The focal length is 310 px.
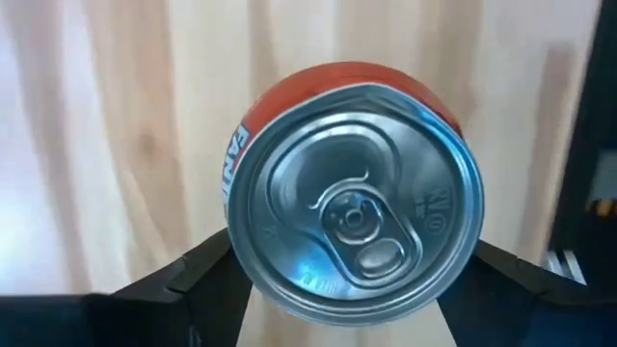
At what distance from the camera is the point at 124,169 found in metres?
0.188

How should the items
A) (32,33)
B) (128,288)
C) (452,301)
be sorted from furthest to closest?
1. (32,33)
2. (452,301)
3. (128,288)

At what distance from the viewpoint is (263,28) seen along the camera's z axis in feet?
0.547

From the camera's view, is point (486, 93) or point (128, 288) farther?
point (486, 93)

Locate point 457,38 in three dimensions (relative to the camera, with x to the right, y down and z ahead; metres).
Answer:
(0.079, -0.075, 0.168)

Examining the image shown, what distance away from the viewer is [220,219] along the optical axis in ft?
0.647

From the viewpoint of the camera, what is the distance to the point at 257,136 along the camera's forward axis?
67 millimetres

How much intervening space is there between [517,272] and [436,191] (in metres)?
0.024

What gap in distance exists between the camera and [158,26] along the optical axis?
166 millimetres

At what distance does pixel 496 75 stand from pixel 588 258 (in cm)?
13.9

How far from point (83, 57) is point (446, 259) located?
0.204 meters

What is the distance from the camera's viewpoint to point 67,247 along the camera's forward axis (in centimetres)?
20.2

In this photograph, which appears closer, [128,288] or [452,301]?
[128,288]

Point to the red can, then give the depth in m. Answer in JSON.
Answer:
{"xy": [354, 188], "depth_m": 0.069}

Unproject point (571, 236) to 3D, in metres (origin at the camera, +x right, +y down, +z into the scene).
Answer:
(0.168, 0.039, 0.199)

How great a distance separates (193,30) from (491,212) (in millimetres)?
206

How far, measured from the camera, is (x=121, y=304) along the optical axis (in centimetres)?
4.1

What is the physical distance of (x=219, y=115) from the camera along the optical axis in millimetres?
179
